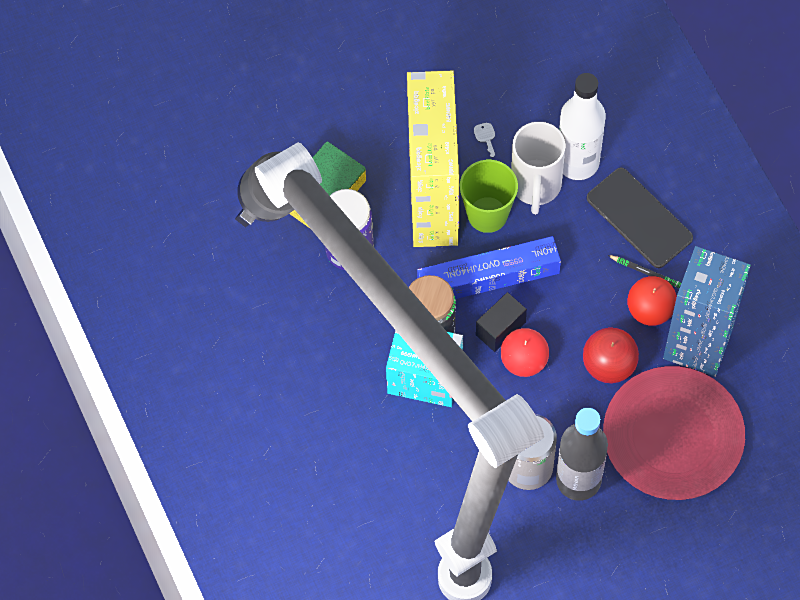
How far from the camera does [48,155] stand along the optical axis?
3440 mm

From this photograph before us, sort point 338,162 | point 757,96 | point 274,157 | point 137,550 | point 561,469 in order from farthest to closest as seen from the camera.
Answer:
point 757,96, point 137,550, point 338,162, point 561,469, point 274,157

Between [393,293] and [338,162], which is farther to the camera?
[338,162]

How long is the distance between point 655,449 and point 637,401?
7.0 cm

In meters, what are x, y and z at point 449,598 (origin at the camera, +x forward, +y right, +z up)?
(3.171, 0.064, -0.386)

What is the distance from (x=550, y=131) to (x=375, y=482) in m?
0.533

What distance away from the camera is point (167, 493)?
3.244 meters

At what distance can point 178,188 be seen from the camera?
3.416 metres

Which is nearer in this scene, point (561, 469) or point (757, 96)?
point (561, 469)

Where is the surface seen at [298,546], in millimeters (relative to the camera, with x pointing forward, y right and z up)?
(3212, -133, -323)

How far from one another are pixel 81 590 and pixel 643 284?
3.610 ft

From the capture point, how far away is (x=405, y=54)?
3.491 m

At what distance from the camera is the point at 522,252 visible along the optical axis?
332.1cm

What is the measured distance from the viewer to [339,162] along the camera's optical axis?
338.3cm

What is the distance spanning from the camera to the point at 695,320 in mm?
3150

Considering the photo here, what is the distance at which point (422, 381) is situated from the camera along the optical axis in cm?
321.9

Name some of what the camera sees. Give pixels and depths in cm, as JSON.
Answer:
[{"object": "plate", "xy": [674, 433], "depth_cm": 325.9}, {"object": "bottle", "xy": [582, 457], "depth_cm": 308.9}]

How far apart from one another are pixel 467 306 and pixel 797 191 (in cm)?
95.5
